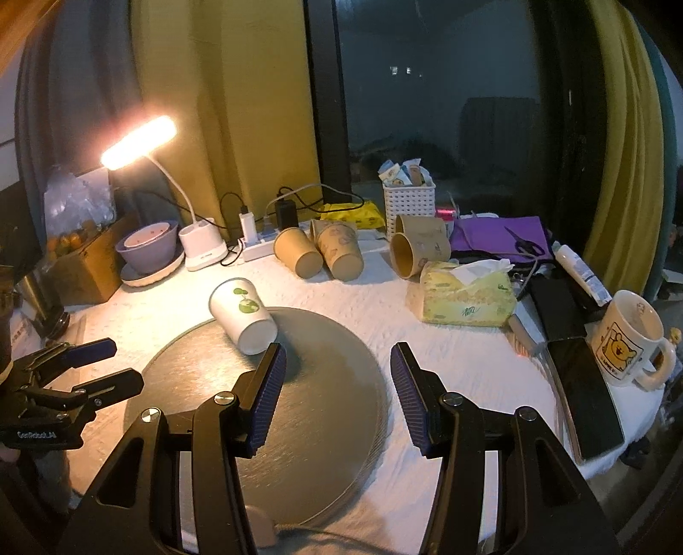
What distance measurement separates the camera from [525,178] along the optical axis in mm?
780

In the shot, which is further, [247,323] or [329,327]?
[329,327]

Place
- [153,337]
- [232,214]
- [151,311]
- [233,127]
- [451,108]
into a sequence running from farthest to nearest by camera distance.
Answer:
[451,108]
[232,214]
[233,127]
[151,311]
[153,337]

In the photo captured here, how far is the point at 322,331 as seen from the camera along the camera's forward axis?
32.8cm

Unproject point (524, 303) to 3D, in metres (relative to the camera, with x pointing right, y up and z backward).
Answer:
(0.257, -0.032, -0.297)

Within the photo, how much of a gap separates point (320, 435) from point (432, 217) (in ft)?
1.402

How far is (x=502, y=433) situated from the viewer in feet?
0.197

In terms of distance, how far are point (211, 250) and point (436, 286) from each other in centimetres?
47.1

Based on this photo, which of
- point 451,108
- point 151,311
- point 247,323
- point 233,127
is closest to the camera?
point 247,323

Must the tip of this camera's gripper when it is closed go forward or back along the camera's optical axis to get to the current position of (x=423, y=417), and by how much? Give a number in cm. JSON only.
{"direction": "back", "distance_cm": 5.8}

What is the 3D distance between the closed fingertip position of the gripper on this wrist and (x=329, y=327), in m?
0.206

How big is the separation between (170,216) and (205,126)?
236 millimetres

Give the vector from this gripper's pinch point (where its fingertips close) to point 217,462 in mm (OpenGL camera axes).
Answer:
(-31, -9, 80)

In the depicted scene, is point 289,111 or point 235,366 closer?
point 235,366

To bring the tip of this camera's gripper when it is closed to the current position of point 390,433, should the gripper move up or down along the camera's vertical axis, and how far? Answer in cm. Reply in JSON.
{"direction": "down", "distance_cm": 10.3}

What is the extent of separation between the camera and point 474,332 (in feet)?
0.965

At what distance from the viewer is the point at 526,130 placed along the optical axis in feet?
2.213

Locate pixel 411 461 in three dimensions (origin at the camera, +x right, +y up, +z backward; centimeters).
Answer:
(6.4, -15.7, -18.2)

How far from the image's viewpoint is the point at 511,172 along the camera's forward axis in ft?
2.530

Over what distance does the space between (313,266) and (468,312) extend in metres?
0.253

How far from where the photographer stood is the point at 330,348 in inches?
11.90

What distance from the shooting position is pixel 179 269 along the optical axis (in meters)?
0.511

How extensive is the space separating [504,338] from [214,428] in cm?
32.6

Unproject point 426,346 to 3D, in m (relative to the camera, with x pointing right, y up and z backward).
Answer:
(0.104, -0.077, -0.291)

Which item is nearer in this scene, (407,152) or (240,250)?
(240,250)

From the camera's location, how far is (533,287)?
0.992 ft

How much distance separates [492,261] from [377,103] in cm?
56.7
